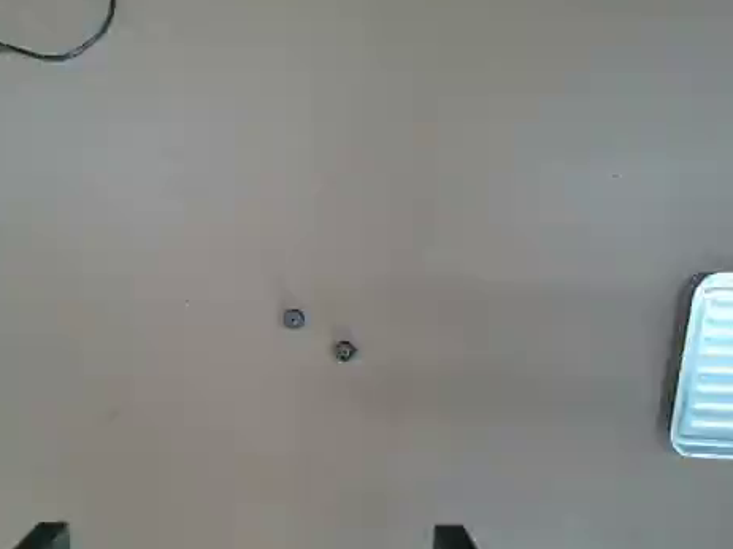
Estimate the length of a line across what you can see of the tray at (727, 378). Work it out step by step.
True span: about 20.0 cm
Edges: (727, 273), (727, 459)
Span in the image = 459 - 273 = 186 px
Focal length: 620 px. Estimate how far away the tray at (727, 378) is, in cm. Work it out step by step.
Depth = focal length * true span / span in the image = 620 * 20.0 / 186 = 66.7 cm
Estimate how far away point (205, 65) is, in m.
0.60
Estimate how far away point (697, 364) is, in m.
0.64
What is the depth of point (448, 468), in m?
0.67
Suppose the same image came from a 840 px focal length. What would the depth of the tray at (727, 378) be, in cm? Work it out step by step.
Depth = focal length * true span / span in the image = 840 * 20.0 / 186 = 90.3 cm
